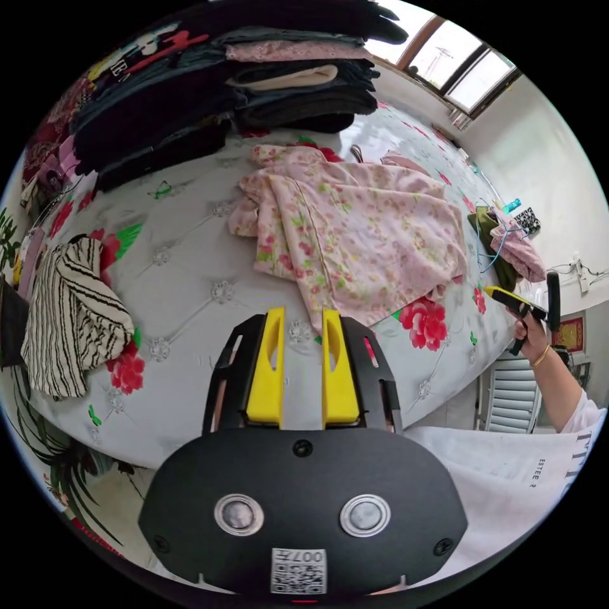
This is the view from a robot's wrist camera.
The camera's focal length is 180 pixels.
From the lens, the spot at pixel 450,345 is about 28.9 centimeters away.
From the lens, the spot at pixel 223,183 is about 28.1 centimeters away.
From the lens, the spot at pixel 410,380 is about 25.7 centimeters away.
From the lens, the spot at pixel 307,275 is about 25.0 centimeters away.
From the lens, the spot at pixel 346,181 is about 30.3 centimeters away.
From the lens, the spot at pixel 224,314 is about 23.6 centimeters away.
